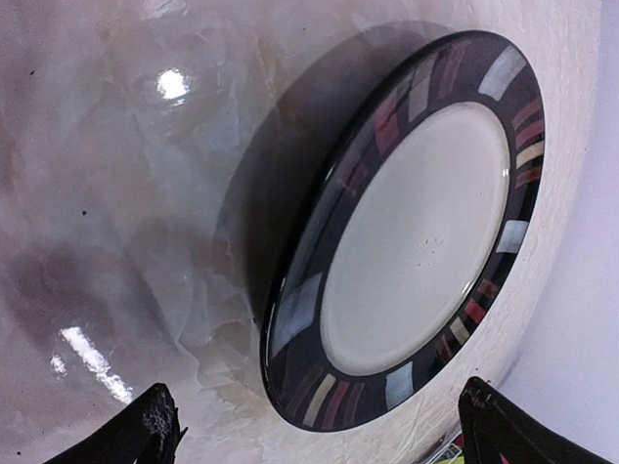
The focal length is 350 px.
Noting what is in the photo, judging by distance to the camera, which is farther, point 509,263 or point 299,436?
point 509,263

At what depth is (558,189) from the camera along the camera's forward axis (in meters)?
0.356

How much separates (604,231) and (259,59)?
64.4 cm

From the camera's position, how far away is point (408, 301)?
0.181 metres

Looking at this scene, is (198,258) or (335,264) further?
(335,264)

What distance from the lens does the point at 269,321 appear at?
10.2cm

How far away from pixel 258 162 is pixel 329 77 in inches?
1.47

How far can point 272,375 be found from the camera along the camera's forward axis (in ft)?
0.368

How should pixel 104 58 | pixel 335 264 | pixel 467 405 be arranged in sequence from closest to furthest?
pixel 104 58
pixel 467 405
pixel 335 264

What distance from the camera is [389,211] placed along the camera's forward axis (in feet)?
0.458

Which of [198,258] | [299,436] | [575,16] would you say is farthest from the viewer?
[575,16]

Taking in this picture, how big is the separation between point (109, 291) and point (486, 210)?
0.204 m

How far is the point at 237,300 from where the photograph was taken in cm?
12.4

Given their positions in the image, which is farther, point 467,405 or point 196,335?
point 196,335

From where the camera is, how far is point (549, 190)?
1.070 feet

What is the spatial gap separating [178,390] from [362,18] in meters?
0.158

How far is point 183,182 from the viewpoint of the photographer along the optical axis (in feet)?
0.308

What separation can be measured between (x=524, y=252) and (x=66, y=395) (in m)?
0.423

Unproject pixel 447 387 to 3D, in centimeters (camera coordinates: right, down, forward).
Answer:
(17.5, 19.7, 38.5)

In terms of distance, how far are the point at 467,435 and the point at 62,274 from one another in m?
0.128

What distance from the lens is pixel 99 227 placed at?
0.083 metres

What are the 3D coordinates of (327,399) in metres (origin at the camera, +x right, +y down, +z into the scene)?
(0.008, 0.082, 0.155)

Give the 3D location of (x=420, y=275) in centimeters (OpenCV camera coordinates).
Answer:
(5.9, 2.4, 17.8)
